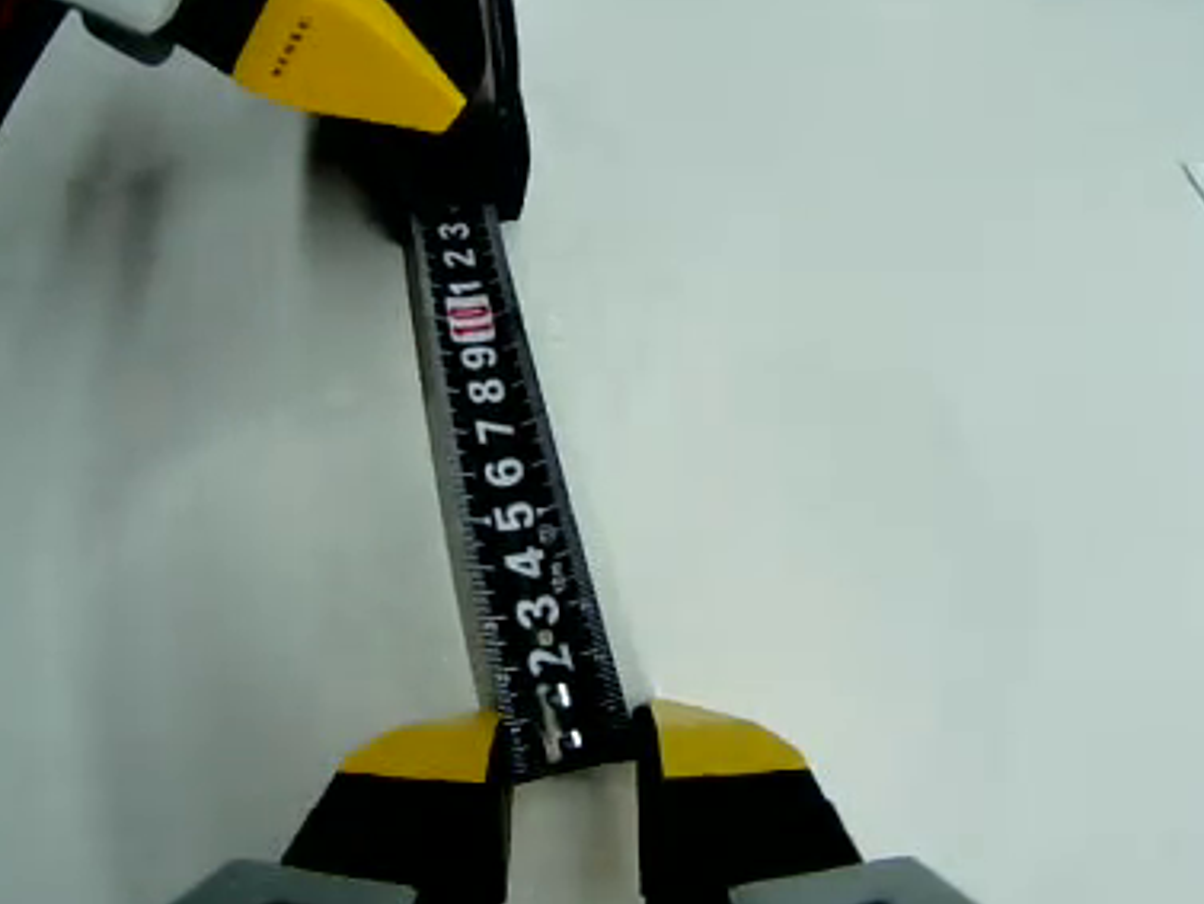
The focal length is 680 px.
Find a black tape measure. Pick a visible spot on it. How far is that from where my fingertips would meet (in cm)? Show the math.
Where the fingertips would meet: at (569, 702), depth ≈ 12.5 cm
Black tape measure: at (528, 595), depth ≈ 12.4 cm
Forward = object depth - fingertip depth = 12.4 - 12.5 = -0.1 cm
Right of the fingertips ≈ -0.8 cm
Down from the fingertips ≈ -2.3 cm
Distance = √(forward² + right² + down²) = √((-0.1)² + (-0.8)² + (-2.3)²) = 2.4 cm
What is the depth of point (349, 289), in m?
0.177
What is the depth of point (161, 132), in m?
0.218
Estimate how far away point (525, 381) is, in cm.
14.8
